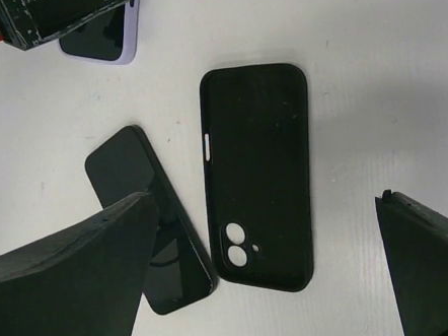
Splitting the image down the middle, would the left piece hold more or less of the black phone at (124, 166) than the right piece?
More
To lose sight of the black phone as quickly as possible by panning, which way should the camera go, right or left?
Right
